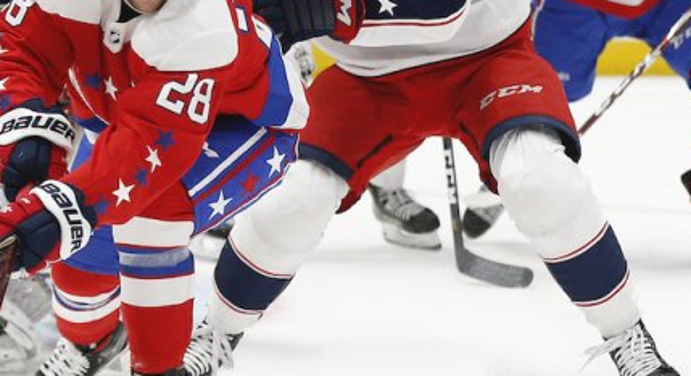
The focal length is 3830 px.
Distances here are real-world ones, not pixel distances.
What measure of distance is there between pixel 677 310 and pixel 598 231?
69.6 inches

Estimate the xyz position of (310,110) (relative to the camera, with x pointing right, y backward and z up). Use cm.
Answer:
(-6, -625, 13)

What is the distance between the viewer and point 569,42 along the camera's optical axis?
897 cm

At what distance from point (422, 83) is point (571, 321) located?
117 centimetres

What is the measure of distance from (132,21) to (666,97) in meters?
8.95

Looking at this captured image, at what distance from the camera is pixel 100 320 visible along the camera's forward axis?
6.05 metres

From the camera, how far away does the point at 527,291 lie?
26.2 feet

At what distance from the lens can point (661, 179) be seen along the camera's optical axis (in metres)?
10.8

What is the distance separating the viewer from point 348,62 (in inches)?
255

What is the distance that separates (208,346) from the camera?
20.4 feet

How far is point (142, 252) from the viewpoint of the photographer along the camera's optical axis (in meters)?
5.42

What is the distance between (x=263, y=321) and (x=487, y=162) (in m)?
1.38

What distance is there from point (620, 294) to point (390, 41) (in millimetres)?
541

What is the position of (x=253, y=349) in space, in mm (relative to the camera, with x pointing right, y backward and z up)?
(-168, -7039, -296)

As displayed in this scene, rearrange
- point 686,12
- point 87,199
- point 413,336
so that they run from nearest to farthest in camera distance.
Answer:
point 87,199 < point 413,336 < point 686,12

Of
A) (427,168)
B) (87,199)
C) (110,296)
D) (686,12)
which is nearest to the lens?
(87,199)

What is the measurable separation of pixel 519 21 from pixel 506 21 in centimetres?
8

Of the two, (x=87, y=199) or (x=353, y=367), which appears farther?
(x=353, y=367)

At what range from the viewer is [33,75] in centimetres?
544

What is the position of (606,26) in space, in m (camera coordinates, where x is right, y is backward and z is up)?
(0.61, -8.96, 0.38)

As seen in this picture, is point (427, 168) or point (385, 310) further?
point (427, 168)

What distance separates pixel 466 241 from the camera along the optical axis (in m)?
9.15

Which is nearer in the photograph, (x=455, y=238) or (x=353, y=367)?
(x=353, y=367)
